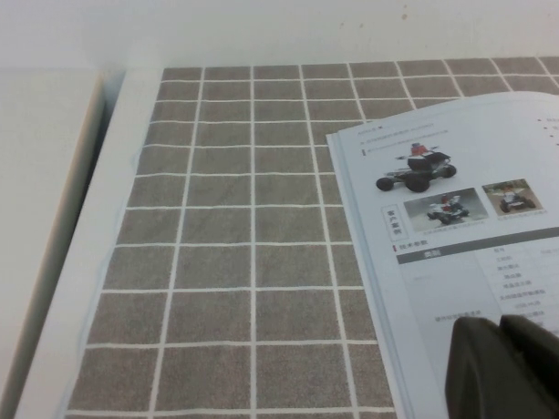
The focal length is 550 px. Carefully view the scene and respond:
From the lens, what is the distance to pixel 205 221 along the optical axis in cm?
38.9

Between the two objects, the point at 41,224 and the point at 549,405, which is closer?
the point at 549,405

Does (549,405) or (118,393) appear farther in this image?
(118,393)

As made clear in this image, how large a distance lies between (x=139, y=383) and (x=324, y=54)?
42.5 centimetres

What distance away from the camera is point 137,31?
1.856ft

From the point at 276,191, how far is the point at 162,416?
19.5 cm

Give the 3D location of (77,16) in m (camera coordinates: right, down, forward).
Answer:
(-0.199, -0.191, 0.551)

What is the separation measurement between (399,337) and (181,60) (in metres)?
0.404

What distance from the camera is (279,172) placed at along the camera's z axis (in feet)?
1.436

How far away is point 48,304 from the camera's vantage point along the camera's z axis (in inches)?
13.70

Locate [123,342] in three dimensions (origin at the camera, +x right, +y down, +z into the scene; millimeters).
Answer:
(-87, 74, 306)

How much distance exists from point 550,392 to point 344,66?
1.802 feet

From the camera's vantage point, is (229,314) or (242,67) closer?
(229,314)

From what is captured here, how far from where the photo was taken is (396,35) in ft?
1.952

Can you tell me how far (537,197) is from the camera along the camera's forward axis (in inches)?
14.44

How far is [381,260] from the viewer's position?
35.3 centimetres

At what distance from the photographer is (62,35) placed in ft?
1.844

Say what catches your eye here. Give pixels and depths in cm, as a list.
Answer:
- white ledge (42, 220): 39.4 cm
